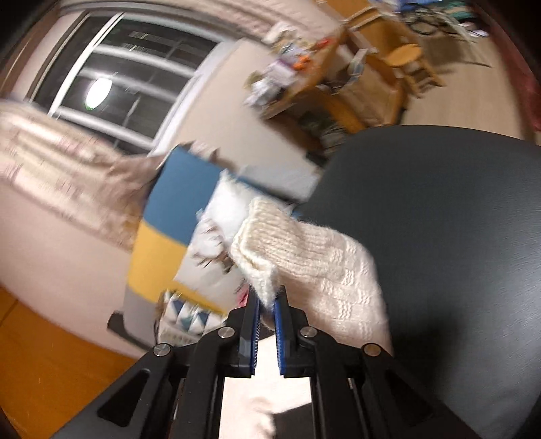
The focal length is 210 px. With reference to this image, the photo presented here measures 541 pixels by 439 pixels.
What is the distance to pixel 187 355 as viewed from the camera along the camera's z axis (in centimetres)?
6.5

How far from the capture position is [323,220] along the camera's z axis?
305mm

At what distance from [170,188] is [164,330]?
2.222 feet

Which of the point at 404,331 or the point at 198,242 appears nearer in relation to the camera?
the point at 404,331

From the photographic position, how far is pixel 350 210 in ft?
0.855

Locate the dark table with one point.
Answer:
[456,236]

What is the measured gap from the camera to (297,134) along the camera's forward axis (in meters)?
1.091

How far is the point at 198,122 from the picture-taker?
948 millimetres

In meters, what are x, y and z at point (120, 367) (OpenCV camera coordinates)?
(-1.161, 1.047, 1.077)

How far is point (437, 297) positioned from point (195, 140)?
111.6 cm

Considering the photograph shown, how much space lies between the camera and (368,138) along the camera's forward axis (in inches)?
11.25

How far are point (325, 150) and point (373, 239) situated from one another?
1073 mm

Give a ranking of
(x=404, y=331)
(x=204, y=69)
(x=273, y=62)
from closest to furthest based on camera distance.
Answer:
(x=404, y=331)
(x=273, y=62)
(x=204, y=69)

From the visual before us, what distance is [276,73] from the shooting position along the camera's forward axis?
692 millimetres

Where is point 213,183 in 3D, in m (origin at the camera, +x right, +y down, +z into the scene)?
(-0.222, -0.217, 0.824)

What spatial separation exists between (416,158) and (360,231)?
0.408ft

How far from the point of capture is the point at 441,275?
127 mm

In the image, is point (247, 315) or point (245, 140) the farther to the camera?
point (245, 140)

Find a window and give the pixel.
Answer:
(128, 84)
